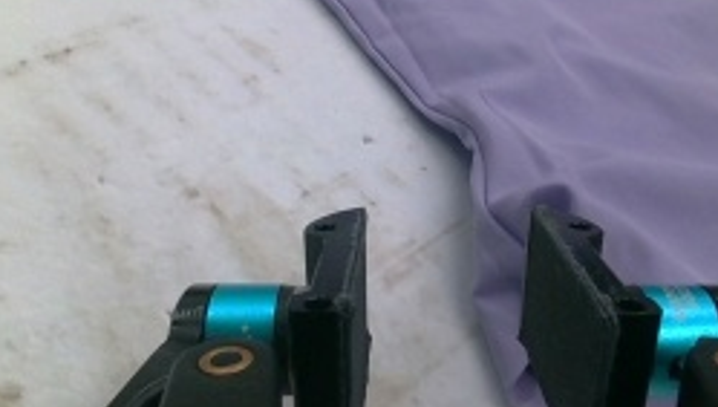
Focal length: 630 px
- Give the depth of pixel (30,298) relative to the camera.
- Maybe 121 millimetres.
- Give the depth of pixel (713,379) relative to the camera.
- Maybe 64 millimetres.
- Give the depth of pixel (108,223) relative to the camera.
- Maybe 135 millimetres.
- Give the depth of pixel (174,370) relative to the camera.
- Maybe 70 millimetres.
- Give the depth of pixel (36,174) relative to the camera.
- Maybe 140 millimetres.
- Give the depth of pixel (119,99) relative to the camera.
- Maybe 159 millimetres.
